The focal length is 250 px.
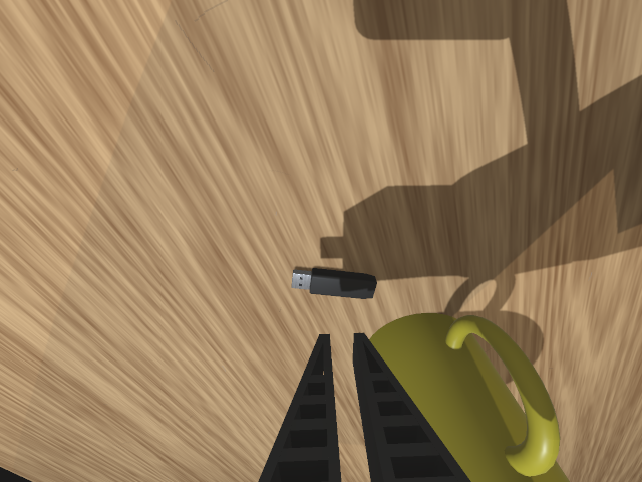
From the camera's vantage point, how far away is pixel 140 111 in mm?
122

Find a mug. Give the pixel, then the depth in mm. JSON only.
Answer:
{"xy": [475, 396], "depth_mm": 133}

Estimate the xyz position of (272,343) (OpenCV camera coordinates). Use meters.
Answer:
(-0.039, 0.081, 0.200)

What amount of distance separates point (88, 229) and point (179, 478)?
1.151 ft

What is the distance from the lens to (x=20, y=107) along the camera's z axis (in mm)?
121

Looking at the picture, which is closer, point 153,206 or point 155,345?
point 153,206

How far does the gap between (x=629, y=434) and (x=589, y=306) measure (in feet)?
0.736

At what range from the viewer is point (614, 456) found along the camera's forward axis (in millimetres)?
292

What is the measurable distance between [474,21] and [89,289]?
265 mm

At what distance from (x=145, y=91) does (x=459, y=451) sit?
21.9 centimetres

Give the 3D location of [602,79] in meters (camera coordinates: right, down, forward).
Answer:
(0.129, -0.074, 0.116)

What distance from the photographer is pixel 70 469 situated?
1.004ft

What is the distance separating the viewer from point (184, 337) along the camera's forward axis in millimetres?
197

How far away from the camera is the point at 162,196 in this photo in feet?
0.466

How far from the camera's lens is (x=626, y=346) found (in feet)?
0.665

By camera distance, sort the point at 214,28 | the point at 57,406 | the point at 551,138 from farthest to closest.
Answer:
the point at 57,406 → the point at 551,138 → the point at 214,28

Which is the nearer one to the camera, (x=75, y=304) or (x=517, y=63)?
(x=517, y=63)

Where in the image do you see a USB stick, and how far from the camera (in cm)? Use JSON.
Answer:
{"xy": [335, 283], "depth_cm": 16.0}

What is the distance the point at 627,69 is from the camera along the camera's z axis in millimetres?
114
